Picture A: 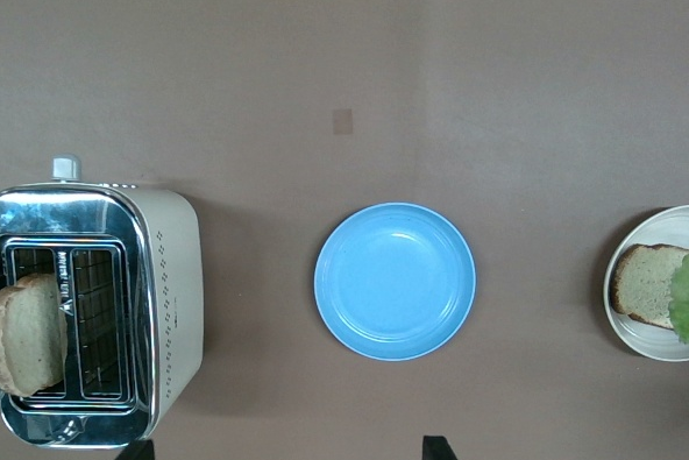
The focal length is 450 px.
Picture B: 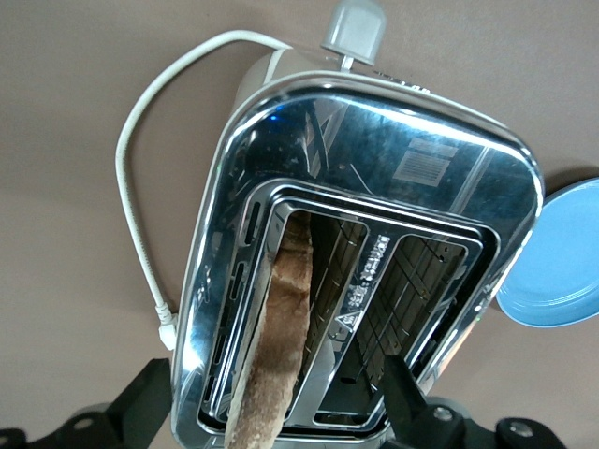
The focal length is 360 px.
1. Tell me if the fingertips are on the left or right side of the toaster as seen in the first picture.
Right.
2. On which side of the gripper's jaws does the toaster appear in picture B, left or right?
Right.
